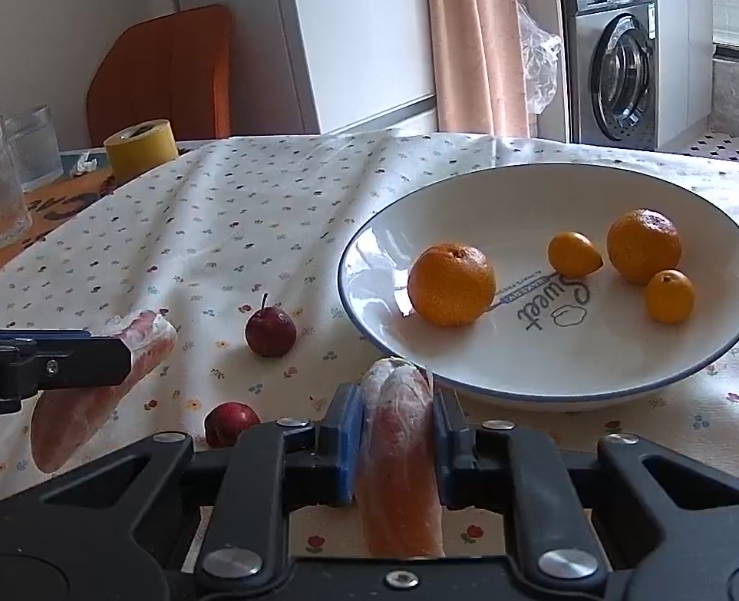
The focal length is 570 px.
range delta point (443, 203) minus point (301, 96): -0.716 meters
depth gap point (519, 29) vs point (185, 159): 0.626 meters
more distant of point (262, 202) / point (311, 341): point (262, 202)
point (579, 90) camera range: 1.544 meters
